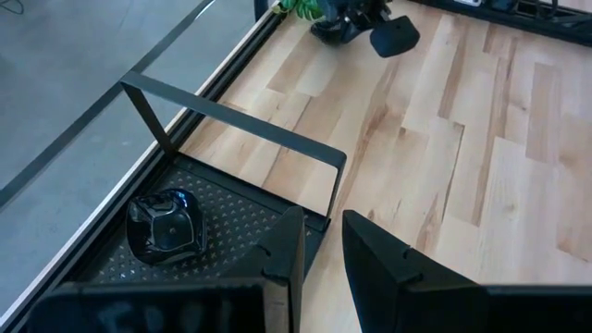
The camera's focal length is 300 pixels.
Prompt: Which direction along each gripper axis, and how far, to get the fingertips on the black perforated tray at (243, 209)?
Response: left: 80 mm, then down: 120 mm, then forward: 238 mm

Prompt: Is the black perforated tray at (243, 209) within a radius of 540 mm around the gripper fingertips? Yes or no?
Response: yes

